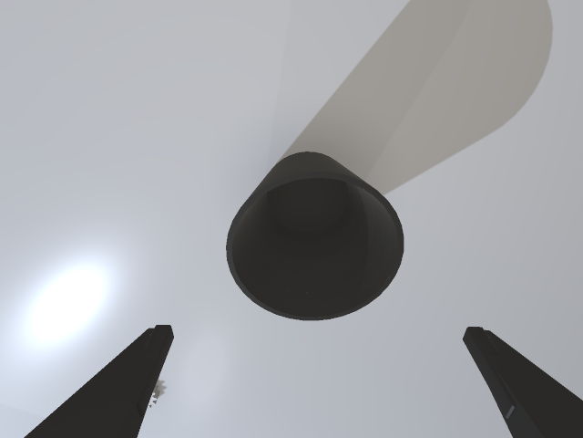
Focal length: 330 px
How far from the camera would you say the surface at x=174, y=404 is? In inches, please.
Somewhere near 13 in.

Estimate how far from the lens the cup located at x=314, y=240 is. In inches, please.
That's 9 in.

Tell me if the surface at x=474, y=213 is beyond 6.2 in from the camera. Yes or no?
Yes

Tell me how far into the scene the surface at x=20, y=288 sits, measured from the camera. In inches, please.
Estimated at 11 in.

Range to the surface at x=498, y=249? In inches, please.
About 10 in.

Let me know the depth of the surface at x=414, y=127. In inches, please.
Approximately 8 in.

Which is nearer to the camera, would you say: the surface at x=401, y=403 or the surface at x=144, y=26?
That would be the surface at x=144, y=26.

